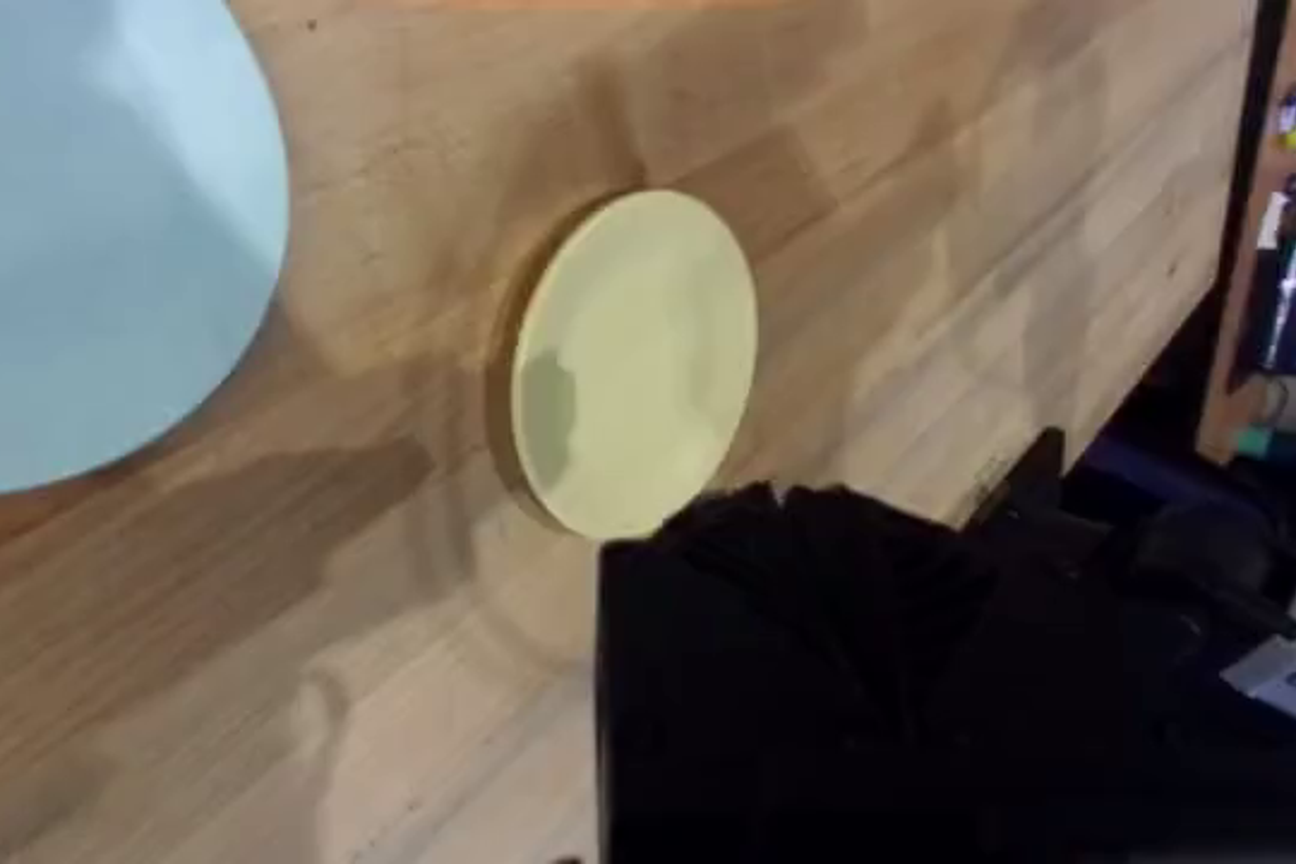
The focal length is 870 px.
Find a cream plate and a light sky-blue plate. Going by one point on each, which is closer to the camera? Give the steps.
Cream plate: pixel (637, 344), depth: about 28.9 cm
Light sky-blue plate: pixel (54, 154), depth: about 16.1 cm
Comparison: 16.1 < 28.9
Closer to the camera: light sky-blue plate
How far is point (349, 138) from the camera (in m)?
0.205
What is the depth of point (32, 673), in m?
0.182
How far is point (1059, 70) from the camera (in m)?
0.477
